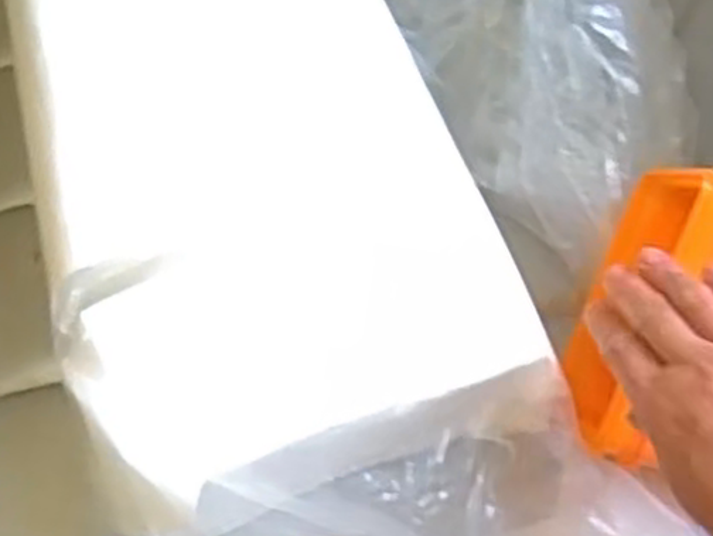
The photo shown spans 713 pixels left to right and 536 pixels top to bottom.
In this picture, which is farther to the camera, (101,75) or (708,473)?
(101,75)

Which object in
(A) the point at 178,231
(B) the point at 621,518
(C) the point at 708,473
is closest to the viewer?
(C) the point at 708,473

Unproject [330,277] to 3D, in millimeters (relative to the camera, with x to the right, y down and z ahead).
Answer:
(-16, 6, 605)

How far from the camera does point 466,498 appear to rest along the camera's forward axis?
0.504 m

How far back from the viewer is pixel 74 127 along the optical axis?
0.640m

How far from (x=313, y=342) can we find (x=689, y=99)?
1.046 ft

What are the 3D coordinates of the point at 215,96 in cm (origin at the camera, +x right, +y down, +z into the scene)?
(-9.5, -11.6, 67.8)

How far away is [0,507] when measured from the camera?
589 millimetres

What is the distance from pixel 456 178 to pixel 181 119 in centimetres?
18.4

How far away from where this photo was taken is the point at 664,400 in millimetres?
432

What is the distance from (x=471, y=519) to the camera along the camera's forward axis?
49.8 centimetres

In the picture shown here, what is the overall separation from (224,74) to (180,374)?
0.773 feet

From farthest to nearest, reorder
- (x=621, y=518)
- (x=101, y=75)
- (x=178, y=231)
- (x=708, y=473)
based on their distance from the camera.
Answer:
(x=101, y=75) → (x=178, y=231) → (x=621, y=518) → (x=708, y=473)

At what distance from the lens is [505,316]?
1.934 feet

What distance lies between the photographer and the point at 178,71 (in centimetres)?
68.6

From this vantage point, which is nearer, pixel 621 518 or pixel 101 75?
pixel 621 518

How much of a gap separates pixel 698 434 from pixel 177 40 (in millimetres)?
453

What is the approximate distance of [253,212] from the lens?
0.626 m

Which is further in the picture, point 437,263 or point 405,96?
point 405,96

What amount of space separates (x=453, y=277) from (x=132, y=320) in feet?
0.624

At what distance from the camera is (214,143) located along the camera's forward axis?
2.148 ft

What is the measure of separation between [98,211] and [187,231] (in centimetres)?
5.5

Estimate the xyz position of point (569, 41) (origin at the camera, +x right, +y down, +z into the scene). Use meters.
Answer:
(0.135, -0.144, 0.646)
